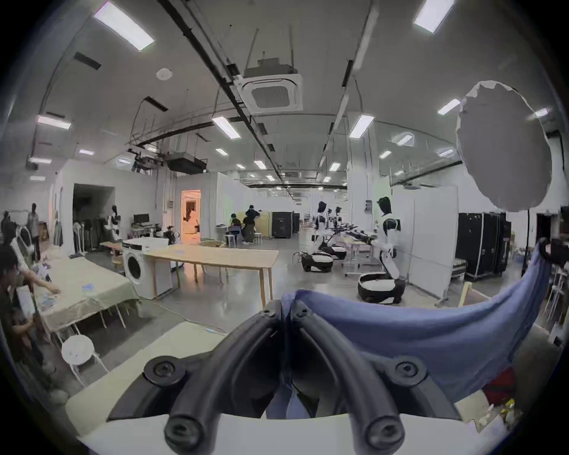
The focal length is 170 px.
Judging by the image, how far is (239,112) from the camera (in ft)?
10.497

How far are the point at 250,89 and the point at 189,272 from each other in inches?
146.33

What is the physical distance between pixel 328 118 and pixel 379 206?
506.2cm

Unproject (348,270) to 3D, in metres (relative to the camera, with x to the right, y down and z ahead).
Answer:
(1.480, 0.995, 3.683)

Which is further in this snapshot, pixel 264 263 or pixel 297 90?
pixel 297 90

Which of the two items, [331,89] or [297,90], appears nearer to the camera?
[297,90]

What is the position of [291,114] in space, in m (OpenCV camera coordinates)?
(0.256, -4.316, 5.483)

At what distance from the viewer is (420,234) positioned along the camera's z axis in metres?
2.390

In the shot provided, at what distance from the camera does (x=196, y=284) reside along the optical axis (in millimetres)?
2655

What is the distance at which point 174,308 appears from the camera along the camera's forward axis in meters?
1.779

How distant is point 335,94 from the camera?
399.4 cm

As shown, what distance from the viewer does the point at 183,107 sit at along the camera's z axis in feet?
14.088

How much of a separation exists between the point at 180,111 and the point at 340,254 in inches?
291.70

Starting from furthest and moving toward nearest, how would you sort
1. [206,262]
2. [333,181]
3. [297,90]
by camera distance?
1. [333,181]
2. [297,90]
3. [206,262]

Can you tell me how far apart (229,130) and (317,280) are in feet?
13.563

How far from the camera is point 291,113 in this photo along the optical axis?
17.614 ft

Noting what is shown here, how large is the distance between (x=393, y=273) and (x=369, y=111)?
223.49 inches

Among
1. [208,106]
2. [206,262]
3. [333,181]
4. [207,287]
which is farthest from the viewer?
[333,181]

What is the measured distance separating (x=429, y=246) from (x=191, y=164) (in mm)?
7583

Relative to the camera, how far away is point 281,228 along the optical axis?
801.2cm

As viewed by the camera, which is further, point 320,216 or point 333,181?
point 333,181

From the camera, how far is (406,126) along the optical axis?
190.46 inches

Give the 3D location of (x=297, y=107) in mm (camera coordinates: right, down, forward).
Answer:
(237, -2258, 2624)
